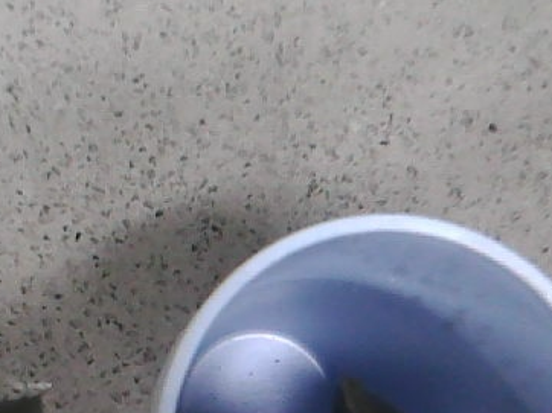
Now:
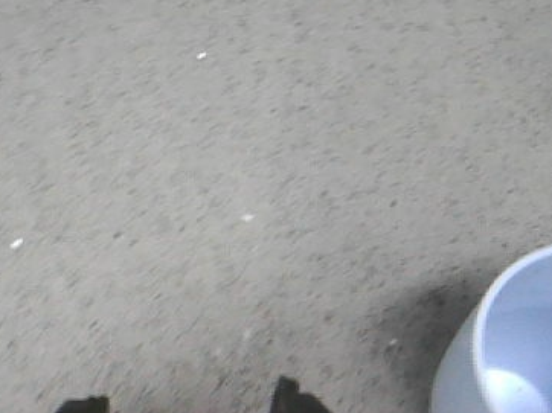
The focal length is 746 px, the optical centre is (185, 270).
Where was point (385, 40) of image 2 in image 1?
out of view
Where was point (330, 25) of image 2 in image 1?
out of view
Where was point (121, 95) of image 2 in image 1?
out of view
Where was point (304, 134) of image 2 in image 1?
out of view
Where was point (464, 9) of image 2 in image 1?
out of view
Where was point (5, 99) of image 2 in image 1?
out of view
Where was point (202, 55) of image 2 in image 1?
out of view
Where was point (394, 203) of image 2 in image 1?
out of view
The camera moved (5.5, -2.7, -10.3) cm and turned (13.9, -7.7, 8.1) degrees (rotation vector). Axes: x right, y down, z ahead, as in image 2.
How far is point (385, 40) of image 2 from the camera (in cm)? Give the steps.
Match in image 1: out of view, so can't triangulate
Depth ≈ 39.3 cm
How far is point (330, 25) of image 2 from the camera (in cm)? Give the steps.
Match in image 1: out of view, so can't triangulate
Depth ≈ 39.9 cm
